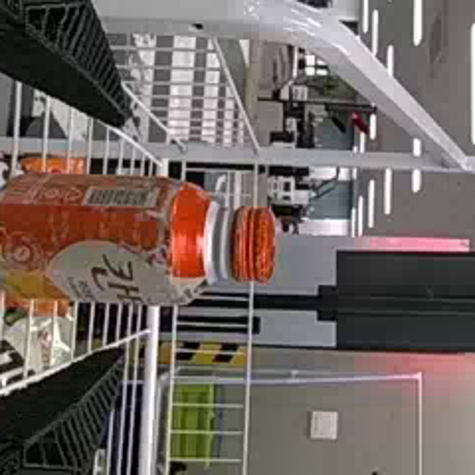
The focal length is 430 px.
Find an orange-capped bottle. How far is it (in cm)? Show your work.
Pixel: (99, 238)
Edge pixels: (127, 301), (132, 176)
Apparent span = √((132 − 127)² + (301 − 176)²) = 125 px
True span ≈ 5.9 cm
Depth = focal length × true span / apparent span = 430 × 5.9 / 125 = 20.3 cm
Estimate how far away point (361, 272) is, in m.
1.431
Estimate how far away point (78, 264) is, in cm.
19.1
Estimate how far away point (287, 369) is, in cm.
202.6
